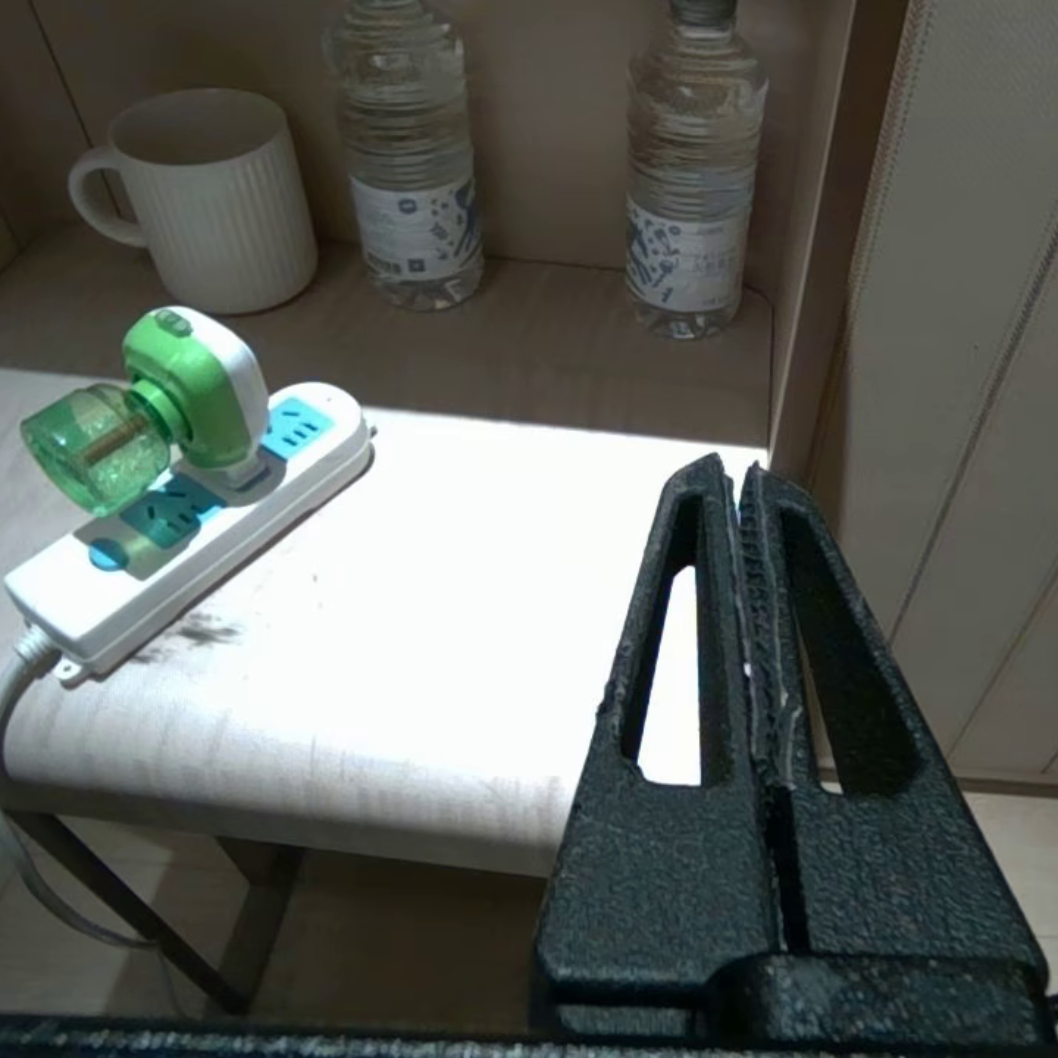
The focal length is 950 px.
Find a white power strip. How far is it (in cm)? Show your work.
Pixel: (110, 582)
Opposite edges: (44, 631), (362, 416)
Size in pixels = √((362 - 44)² + (631 - 416)²) = 384 px
Physical size ≈ 17.6 cm
Depth = focal length × physical size / size in pixels = 950 × 17.6 / 384 = 43.5 cm
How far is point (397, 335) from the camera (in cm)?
59.5
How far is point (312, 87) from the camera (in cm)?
58.2
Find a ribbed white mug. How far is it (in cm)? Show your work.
Pixel: (215, 200)
Opposite edges: (98, 229), (301, 180)
Size in pixels = √((301 - 98)² + (229 - 180)²) = 209 px
Physical size ≈ 13.0 cm
Depth = focal length × physical size / size in pixels = 950 × 13.0 / 209 = 59.1 cm
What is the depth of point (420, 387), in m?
0.564
